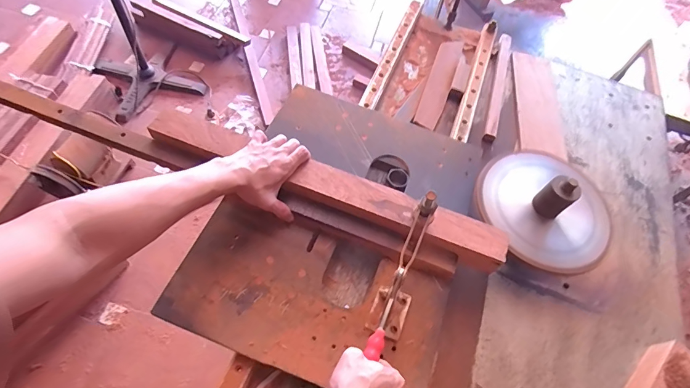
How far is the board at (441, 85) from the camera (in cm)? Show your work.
Edges: (455, 41), (423, 127)
True span ~ 21.3 cm
Span in pixels = sqrt((455 - 423)**2 + (127 - 41)**2) = 92 px
Focal length ~ 380 px
Distance = focal length * true span / span in pixels = 380 * 21.3 / 92 = 88.0 cm
